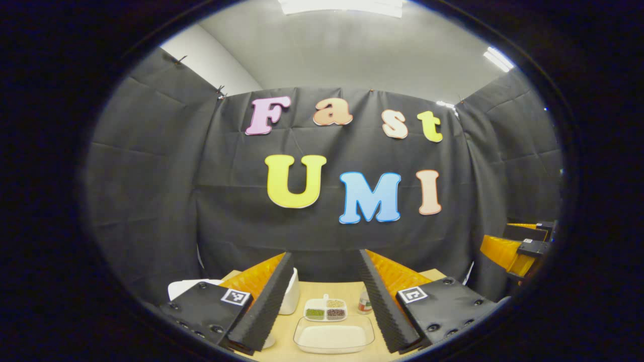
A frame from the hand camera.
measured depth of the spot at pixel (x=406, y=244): 84.5 centimeters
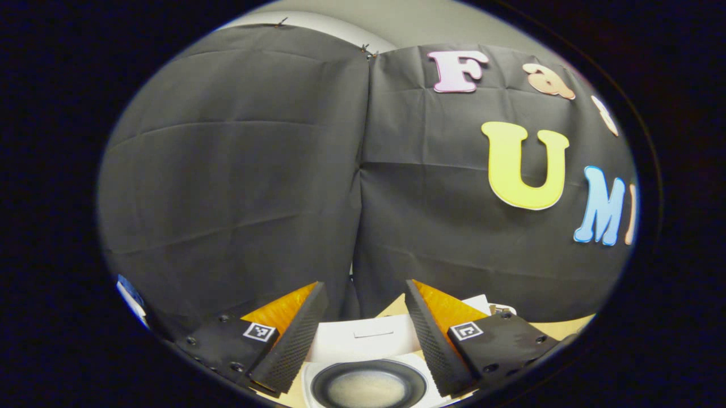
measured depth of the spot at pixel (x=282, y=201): 58.2 centimeters
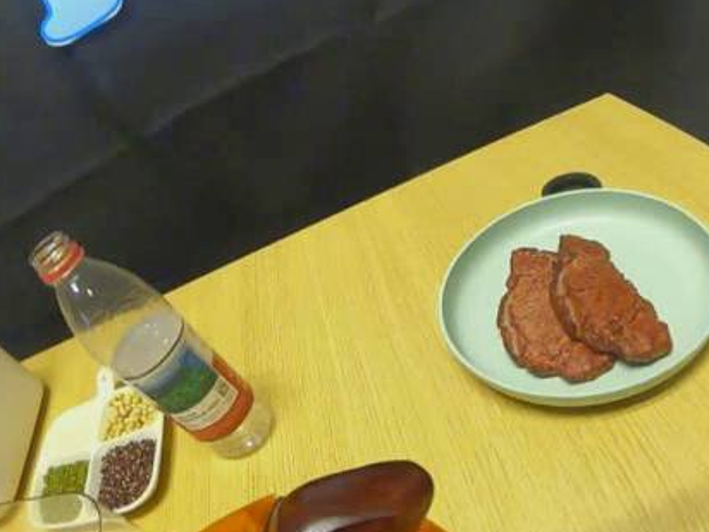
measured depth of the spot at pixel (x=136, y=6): 51.2 centimeters
